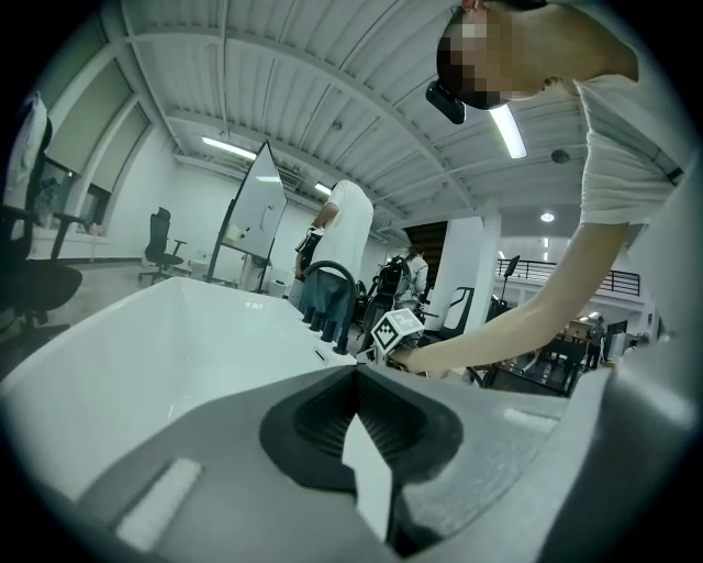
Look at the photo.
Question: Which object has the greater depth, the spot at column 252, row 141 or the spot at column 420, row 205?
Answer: the spot at column 420, row 205

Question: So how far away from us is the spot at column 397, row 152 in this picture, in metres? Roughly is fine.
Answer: 2.0 m

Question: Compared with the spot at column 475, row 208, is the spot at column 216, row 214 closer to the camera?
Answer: nope

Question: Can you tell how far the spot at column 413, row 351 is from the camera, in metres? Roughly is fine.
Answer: 0.4 m

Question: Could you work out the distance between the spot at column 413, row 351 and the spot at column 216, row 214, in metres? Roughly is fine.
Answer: 4.3 m

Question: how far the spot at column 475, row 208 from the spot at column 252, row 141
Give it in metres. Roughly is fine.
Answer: 3.9 m

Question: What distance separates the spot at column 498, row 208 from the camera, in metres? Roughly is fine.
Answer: 2.0 m

